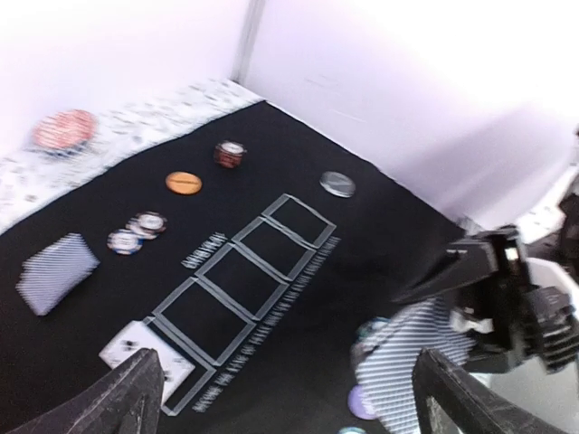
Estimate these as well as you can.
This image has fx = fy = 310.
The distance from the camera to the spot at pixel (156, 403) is 0.086 m.
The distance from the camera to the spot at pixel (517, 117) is 0.516 m.
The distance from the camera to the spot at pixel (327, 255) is 0.467 m.
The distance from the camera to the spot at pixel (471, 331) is 0.208 m.
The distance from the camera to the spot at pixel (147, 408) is 0.080 m.
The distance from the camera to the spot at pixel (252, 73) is 0.829 m.
